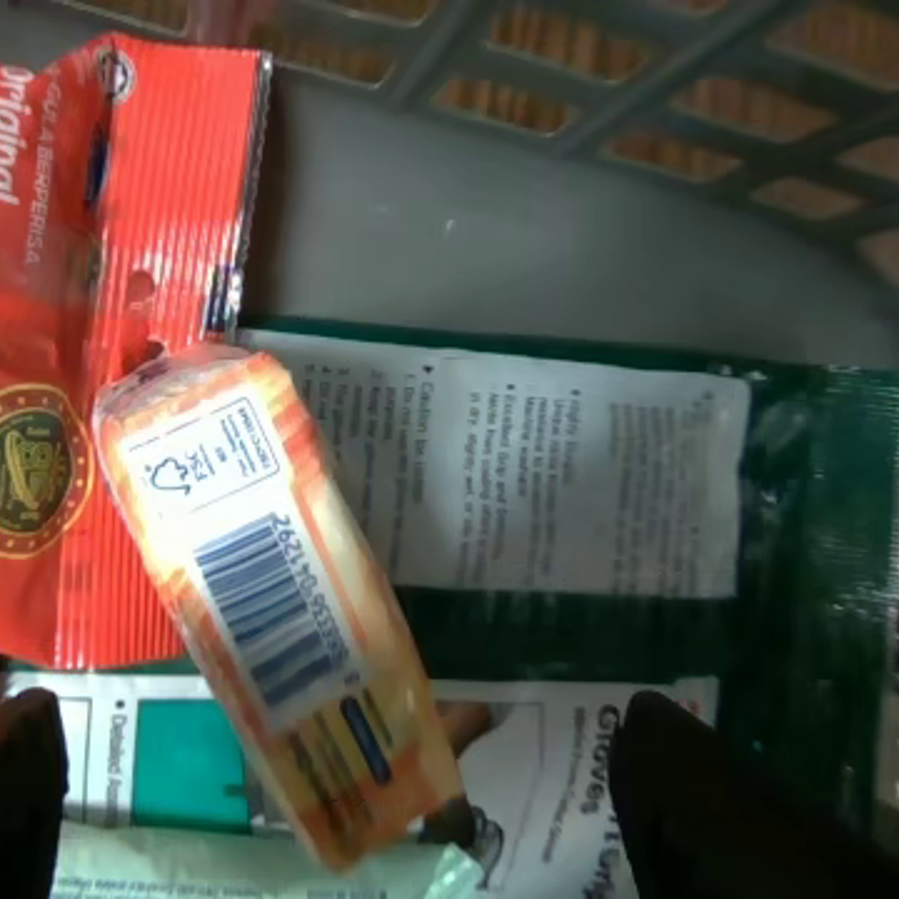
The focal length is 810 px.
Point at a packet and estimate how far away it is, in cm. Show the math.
Pixel: (268, 578)
Edges: (188, 643), (369, 557)
Span in pixels = sqrt((369 - 188)^2 + (643 - 557)^2) = 200 px
Real span ≈ 2.7 cm
Distance = focal length * real span / span in pixels = 810 * 2.7 / 200 = 10.9 cm
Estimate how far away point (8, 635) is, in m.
0.139
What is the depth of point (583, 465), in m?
0.177
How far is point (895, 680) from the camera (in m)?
0.189
